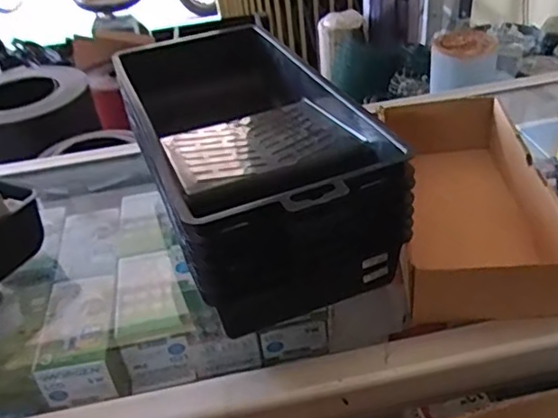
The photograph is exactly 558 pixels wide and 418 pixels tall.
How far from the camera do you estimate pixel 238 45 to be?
0.63 m

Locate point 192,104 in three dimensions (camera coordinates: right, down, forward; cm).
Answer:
(-9.0, -11.0, 62.6)

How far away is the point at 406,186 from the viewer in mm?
378

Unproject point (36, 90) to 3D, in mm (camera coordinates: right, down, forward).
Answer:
(-412, -201, 1030)

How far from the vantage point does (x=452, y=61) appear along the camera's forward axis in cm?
97.6

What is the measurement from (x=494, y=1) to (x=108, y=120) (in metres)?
1.16

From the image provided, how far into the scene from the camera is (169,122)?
2.012ft

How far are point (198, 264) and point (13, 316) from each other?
30.7 cm

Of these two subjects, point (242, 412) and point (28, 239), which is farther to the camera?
point (28, 239)

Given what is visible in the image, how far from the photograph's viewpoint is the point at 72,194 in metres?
0.72

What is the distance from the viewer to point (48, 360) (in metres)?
0.51

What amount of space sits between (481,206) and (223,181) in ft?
0.79

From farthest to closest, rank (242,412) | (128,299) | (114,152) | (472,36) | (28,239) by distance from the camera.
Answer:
(472,36) → (114,152) → (128,299) → (28,239) → (242,412)

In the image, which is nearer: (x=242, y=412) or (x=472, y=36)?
(x=242, y=412)

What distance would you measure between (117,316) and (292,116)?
0.816 feet

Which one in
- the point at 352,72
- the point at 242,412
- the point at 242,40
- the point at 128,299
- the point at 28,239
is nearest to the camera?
the point at 242,412

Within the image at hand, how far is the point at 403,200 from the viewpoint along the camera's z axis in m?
0.39

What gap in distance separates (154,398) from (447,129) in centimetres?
38.3

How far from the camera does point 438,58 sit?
1004 millimetres

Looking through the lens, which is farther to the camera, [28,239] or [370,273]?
[28,239]

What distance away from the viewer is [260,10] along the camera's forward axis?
2.34 metres

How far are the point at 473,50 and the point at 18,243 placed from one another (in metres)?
0.79

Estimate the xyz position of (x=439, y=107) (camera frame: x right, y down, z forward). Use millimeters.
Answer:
(159, -100, 583)
